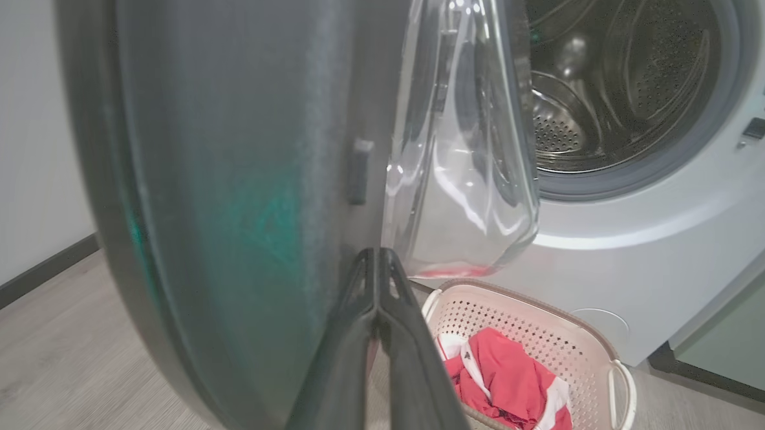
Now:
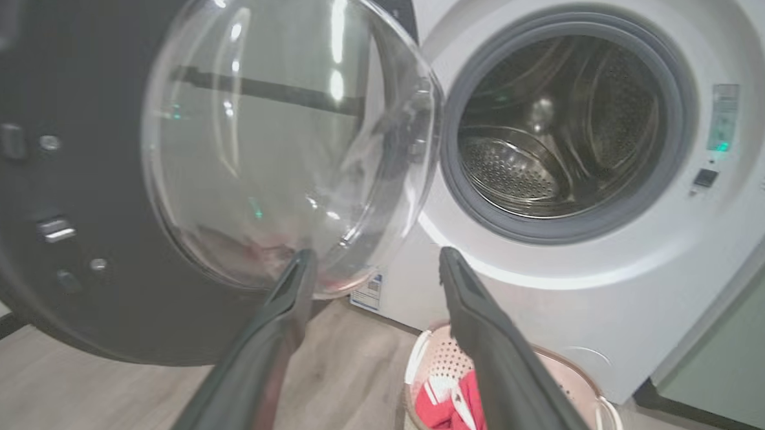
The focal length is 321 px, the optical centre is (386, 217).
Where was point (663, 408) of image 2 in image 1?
[679, 372]
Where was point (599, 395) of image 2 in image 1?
[613, 358]
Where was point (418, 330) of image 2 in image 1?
[429, 288]
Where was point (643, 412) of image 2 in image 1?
[657, 374]
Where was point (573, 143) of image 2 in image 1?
[606, 90]
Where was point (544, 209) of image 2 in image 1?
[569, 164]
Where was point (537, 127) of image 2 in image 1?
[566, 71]
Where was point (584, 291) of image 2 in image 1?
[606, 252]
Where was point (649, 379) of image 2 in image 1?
[667, 344]
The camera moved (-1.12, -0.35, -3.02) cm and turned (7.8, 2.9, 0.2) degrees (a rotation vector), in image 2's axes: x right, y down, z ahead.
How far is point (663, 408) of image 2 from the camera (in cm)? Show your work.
Same point in image 1: (679, 372)
Lens distortion: too large to triangulate
Estimated depth: about 61.9 cm
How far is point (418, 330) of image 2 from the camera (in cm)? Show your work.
Same point in image 1: (429, 288)
Lens distortion: small
Without the rotation = (429, 288) rotated by (-7.8, -2.9, -0.2) degrees = (414, 335)
Shift in y = 335 - 330 = 5 px, too small to triangulate
Estimated depth: about 76.1 cm
